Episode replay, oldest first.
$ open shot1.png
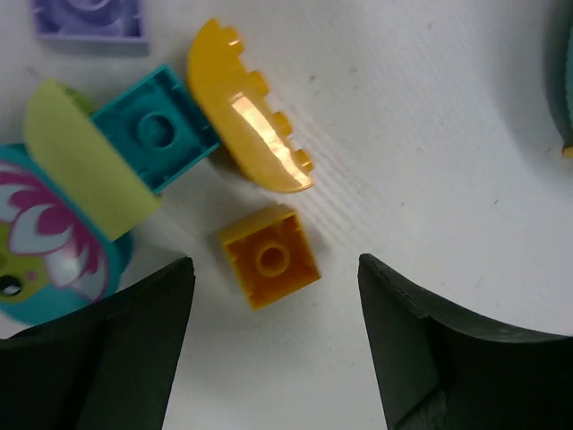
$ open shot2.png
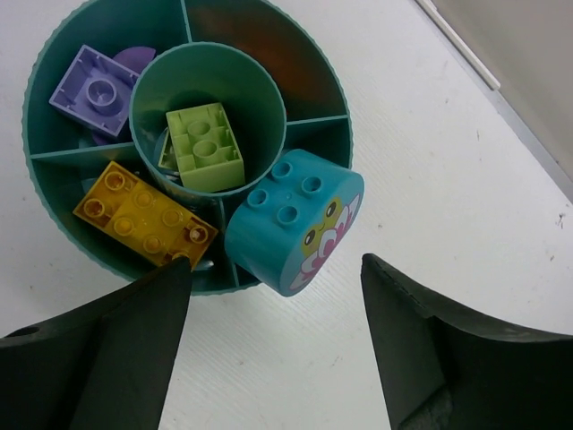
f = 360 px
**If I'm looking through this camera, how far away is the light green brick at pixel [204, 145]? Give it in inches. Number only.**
7

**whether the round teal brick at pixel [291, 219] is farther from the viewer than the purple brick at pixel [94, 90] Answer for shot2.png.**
no

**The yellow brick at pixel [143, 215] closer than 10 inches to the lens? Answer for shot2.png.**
yes

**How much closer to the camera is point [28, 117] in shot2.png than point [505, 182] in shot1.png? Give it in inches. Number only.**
2

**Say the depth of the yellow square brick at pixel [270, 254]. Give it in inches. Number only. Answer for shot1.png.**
6

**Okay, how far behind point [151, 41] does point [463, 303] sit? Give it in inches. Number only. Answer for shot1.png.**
3

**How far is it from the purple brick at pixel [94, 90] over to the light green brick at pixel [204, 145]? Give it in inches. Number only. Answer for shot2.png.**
2

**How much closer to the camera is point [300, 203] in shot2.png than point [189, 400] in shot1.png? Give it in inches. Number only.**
1

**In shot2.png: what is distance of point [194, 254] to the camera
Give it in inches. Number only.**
7

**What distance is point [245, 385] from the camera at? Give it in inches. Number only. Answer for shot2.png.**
10

